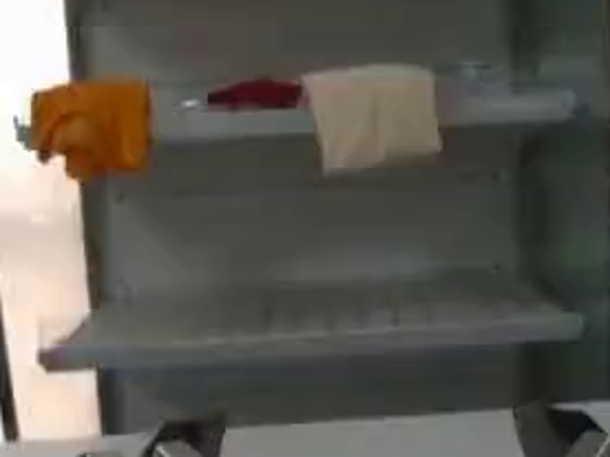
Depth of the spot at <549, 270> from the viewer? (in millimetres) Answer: About 1410 millimetres.
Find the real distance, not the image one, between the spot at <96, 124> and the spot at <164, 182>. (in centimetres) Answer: About 39.7 centimetres.
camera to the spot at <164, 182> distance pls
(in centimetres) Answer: About 156.8 centimetres.
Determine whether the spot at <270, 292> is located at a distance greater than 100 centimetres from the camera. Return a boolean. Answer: True
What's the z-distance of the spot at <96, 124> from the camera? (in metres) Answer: About 1.177 metres.
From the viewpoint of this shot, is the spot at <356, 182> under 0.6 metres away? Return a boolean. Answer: False
